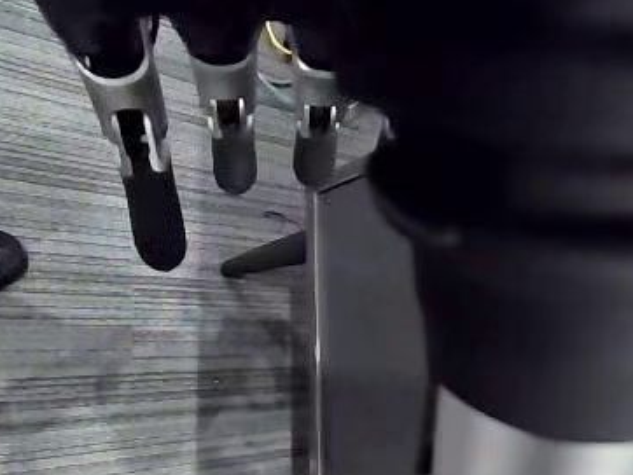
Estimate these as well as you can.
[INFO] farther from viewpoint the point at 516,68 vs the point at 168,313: The point at 168,313
